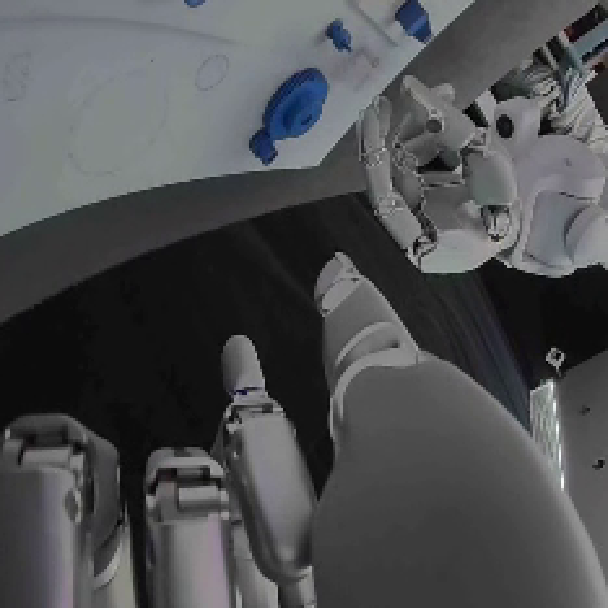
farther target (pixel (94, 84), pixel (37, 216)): Pixel (37, 216).
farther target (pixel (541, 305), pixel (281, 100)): Pixel (541, 305).
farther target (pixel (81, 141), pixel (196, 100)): Pixel (196, 100).
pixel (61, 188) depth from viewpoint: 186 mm.
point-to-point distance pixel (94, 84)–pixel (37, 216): 78 mm.
